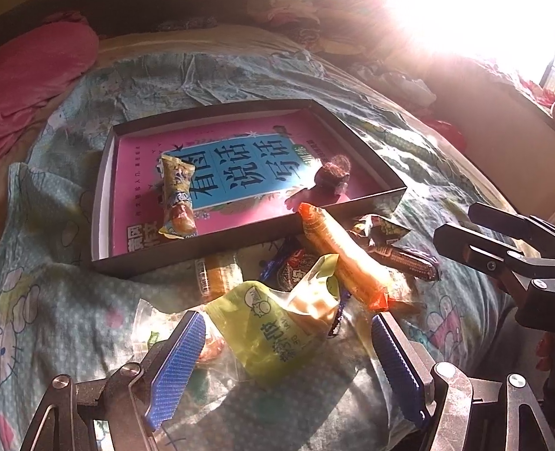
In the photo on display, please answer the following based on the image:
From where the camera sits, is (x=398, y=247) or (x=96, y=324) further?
(x=398, y=247)

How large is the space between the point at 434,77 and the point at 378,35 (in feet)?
1.608

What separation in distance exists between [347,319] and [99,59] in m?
1.246

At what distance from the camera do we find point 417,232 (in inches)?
10.79

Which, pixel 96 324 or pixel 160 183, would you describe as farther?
pixel 160 183

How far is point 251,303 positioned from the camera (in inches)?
5.95

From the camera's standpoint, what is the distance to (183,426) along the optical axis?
13.1 centimetres

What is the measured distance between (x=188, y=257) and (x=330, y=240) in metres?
0.108

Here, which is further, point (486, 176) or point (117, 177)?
point (486, 176)

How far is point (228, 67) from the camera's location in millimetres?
538

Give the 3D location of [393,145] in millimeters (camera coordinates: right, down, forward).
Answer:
(185, -132, 393)

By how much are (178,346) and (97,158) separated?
309 mm

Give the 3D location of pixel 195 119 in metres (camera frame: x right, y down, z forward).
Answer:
(-0.116, -0.150, 0.346)

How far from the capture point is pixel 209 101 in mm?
424

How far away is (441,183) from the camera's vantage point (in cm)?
36.1

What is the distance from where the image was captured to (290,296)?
15.5 centimetres

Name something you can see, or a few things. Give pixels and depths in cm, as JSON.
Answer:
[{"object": "yellow snack packet", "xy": [177, 199], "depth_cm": 21.4}, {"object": "green packet", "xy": [270, 329], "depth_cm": 15.3}, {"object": "round dark-wrapped sweet", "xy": [331, 177], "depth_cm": 26.8}, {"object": "dark chocolate bar", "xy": [410, 260], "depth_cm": 21.7}, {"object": "shallow dark box", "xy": [246, 234], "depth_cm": 20.9}, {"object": "long orange packet", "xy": [344, 253], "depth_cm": 18.0}]

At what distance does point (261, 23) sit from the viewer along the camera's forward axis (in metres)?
1.397
